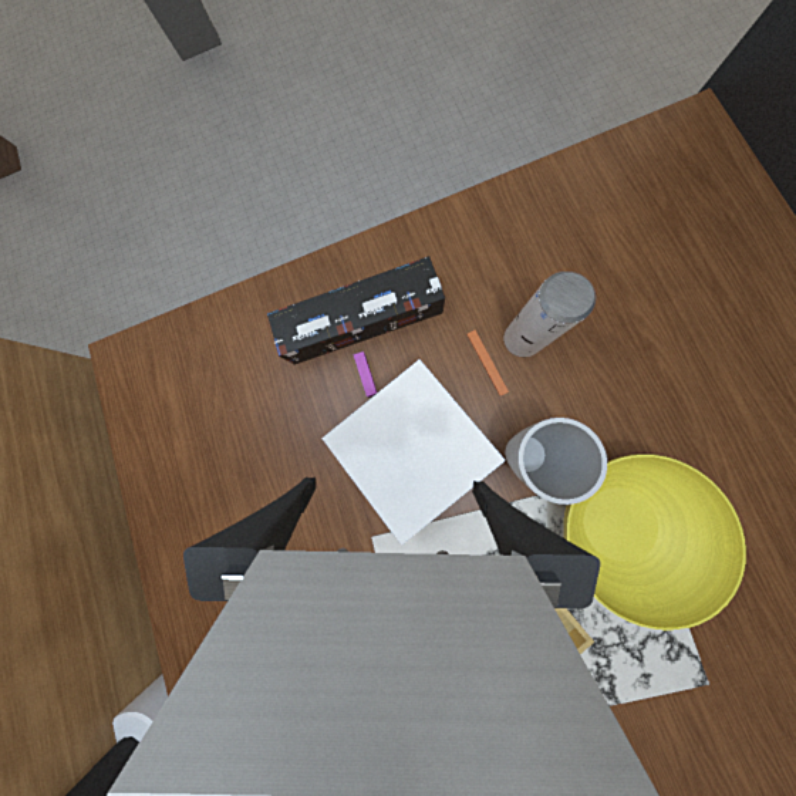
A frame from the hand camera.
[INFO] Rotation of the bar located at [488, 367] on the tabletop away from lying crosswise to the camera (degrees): 65
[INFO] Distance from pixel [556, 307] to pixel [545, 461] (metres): 0.204
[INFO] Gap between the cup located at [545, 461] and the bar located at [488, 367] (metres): 0.055
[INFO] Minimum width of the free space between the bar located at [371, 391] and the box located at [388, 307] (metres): 0.021
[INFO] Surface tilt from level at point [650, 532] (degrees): 1
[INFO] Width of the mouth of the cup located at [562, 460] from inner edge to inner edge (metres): 0.075
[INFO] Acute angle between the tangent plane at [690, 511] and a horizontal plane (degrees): 45
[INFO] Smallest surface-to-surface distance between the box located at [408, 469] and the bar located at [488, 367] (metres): 0.062
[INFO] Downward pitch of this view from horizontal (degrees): 81
